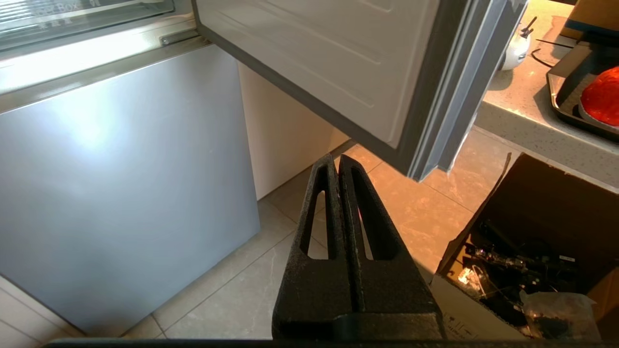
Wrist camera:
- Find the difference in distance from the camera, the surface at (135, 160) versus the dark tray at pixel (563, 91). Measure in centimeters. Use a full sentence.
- Relative to the dark tray at pixel (563, 91), the surface at (135, 160) is further back by 25.1 centimeters.
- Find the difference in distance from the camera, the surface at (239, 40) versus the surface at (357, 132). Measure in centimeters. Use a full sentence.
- Relative to the surface at (357, 132), the surface at (239, 40) is further back by 15.2 centimeters.
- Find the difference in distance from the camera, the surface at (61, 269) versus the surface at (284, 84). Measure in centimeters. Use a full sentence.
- Relative to the surface at (284, 84), the surface at (61, 269) is further back by 19.0 centimeters.
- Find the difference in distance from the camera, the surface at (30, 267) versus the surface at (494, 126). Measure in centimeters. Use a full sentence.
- Relative to the surface at (494, 126), the surface at (30, 267) is further back by 19.1 centimeters.
